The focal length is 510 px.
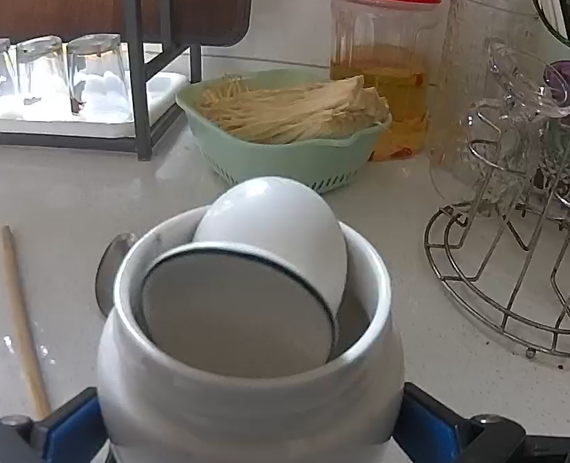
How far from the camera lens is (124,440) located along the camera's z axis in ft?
0.319

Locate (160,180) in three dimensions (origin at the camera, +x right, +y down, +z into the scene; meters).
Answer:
(-0.098, -0.041, 0.393)

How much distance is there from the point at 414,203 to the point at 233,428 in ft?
1.068

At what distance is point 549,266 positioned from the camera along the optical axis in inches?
12.96

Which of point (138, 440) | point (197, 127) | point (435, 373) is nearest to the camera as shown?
point (138, 440)

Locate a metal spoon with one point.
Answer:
(110, 267)

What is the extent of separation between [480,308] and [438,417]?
0.704 feet

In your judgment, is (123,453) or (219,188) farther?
(219,188)

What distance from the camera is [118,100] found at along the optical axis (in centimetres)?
45.9

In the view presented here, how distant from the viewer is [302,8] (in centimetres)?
48.0

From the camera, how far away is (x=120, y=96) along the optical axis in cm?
45.9

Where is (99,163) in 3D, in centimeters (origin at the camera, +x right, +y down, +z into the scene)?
(-15.7, -6.0, 41.1)

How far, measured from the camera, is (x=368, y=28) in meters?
0.399

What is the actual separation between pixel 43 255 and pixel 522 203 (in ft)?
1.134

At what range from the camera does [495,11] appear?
1.247 ft

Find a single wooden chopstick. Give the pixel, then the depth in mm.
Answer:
(23,315), 263 mm

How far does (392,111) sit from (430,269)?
166 mm

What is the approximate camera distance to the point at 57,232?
0.331 metres

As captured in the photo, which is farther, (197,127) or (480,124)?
(197,127)

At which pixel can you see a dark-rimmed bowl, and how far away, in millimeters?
(267, 281), 100 millimeters

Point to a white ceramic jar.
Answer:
(246,397)
